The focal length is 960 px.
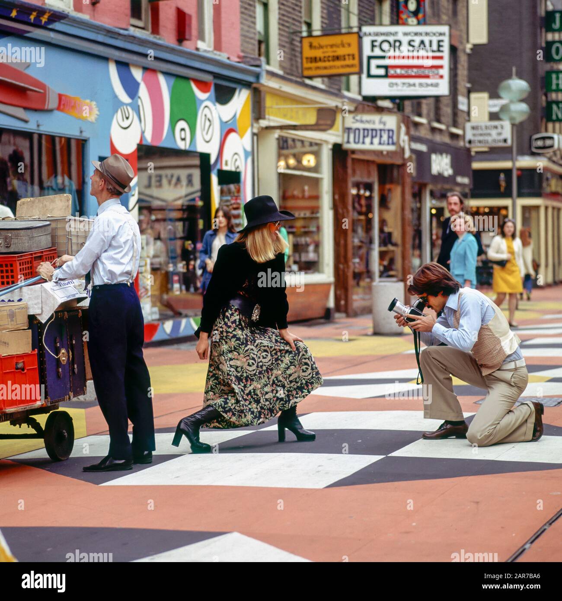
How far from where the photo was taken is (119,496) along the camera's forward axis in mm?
5562

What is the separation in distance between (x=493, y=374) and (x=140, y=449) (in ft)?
8.05

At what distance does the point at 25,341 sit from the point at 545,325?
12.5m

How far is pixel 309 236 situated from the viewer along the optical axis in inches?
738

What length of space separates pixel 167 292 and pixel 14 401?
28.3 feet

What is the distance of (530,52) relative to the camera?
1470 inches

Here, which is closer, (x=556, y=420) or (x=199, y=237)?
(x=556, y=420)

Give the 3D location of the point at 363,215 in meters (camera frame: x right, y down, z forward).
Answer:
(1.78, -1.84, 20.78)

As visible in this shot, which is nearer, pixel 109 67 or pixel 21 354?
pixel 21 354

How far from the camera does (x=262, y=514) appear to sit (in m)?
5.03

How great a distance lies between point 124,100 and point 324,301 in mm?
6871

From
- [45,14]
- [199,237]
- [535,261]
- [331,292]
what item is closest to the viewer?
[45,14]

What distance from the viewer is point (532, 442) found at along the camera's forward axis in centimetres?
663

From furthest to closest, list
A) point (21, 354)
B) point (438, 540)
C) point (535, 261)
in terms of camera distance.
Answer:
1. point (535, 261)
2. point (21, 354)
3. point (438, 540)

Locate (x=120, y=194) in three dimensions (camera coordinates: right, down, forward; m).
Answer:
(-1.07, -0.70, 6.38)

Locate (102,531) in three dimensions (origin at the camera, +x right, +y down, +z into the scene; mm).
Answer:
(-903, 1168, 4852)

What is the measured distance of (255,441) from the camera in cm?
716

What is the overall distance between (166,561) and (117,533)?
57 centimetres

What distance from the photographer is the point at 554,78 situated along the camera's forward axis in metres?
33.4

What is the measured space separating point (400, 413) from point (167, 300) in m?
7.10

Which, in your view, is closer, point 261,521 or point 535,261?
point 261,521

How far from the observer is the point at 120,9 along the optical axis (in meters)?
13.0

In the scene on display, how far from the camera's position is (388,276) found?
22438mm
